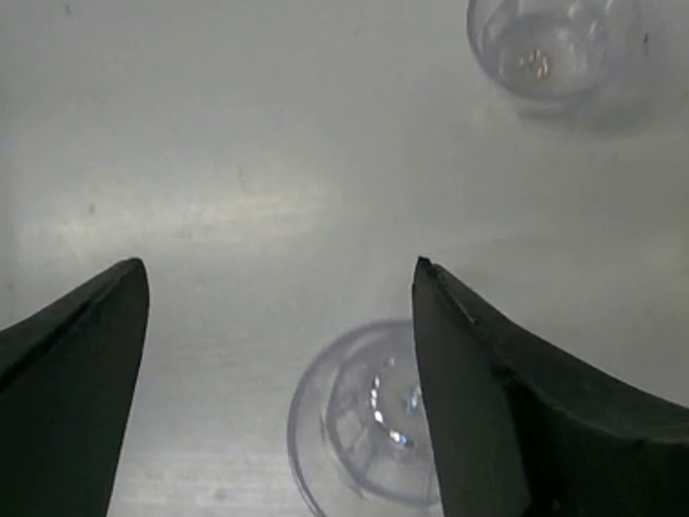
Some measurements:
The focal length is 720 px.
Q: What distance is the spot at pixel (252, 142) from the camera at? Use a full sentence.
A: The spot at pixel (252, 142) lies at roughly 361 millimeters from the camera.
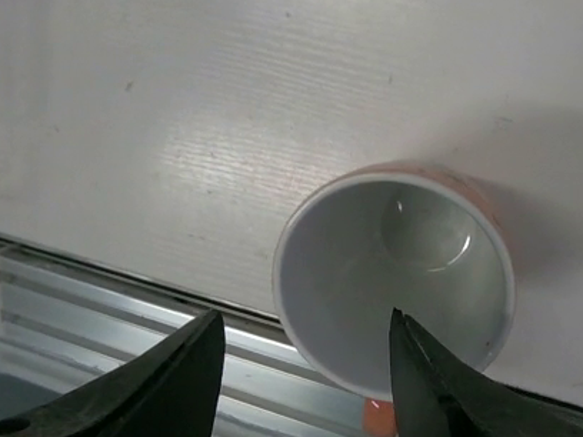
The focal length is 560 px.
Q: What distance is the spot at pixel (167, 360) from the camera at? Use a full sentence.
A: The spot at pixel (167, 360) lies at roughly 106 millimeters from the camera.
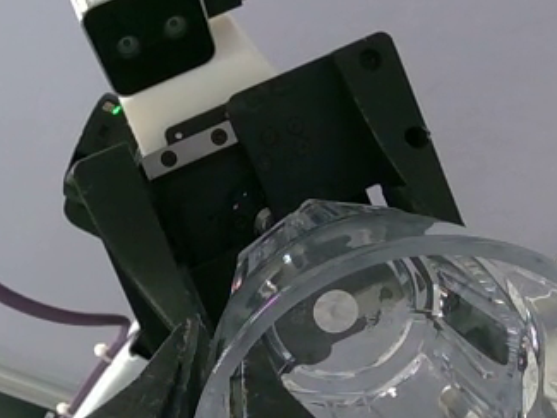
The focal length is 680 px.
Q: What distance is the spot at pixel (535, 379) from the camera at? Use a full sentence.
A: The spot at pixel (535, 379) lies at roughly 147 millimeters from the camera.
